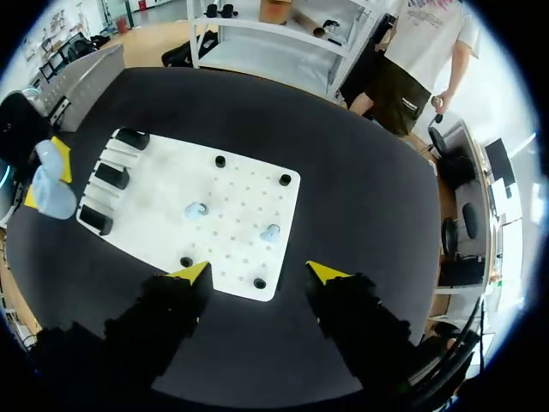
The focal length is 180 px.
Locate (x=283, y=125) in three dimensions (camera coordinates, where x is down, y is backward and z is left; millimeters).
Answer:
(-112, -255, -29)

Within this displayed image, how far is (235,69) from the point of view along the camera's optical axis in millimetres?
1156

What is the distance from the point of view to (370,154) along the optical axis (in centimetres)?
27.2

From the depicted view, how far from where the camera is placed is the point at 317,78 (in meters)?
1.21

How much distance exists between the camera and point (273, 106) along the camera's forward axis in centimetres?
26.5

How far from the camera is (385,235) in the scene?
0.760ft

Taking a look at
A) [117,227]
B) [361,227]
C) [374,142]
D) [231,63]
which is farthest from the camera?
[231,63]

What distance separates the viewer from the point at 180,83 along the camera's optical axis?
0.26 metres

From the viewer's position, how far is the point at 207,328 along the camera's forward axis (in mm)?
161

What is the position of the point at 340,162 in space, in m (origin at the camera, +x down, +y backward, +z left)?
(-0.057, -0.253, -0.114)

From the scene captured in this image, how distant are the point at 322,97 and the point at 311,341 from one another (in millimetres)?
1471

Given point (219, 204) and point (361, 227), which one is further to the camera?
point (361, 227)

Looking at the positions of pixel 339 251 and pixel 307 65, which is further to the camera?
pixel 307 65

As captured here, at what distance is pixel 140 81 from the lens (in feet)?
0.82

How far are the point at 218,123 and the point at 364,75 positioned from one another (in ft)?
4.57

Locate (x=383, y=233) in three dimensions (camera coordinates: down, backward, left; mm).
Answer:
(50, -232, -184)

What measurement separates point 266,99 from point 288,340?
0.35m

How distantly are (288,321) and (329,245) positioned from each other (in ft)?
0.35

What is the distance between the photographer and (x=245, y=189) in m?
0.21

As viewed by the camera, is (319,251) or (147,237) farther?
(319,251)

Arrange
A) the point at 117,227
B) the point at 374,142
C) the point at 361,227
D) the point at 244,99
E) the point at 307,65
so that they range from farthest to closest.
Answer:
1. the point at 307,65
2. the point at 374,142
3. the point at 244,99
4. the point at 361,227
5. the point at 117,227

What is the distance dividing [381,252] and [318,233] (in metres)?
0.11

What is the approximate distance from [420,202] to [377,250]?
0.17m
